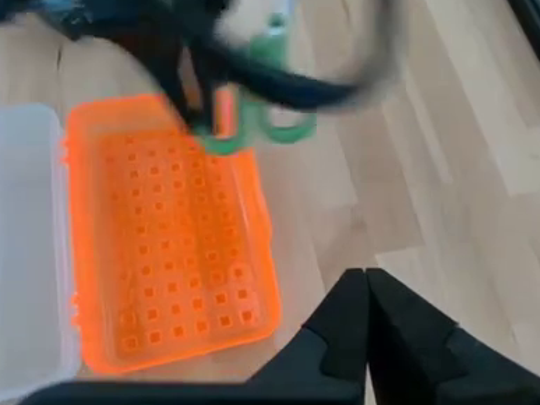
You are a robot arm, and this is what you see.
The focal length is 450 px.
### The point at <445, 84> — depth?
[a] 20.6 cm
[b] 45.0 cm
b

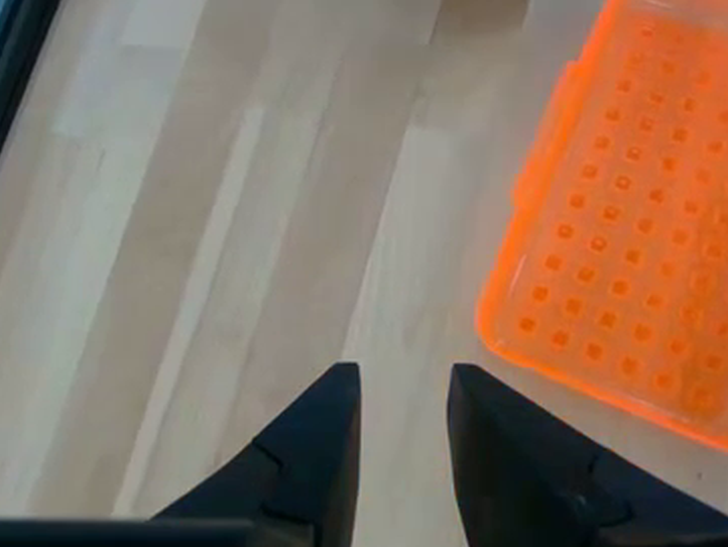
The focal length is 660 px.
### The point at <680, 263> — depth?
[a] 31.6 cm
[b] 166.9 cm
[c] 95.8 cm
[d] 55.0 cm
a

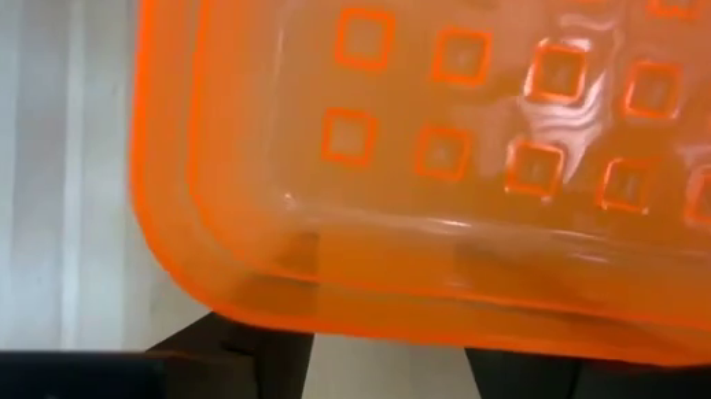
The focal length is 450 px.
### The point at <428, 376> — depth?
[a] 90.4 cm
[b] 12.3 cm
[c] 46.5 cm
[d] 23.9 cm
b

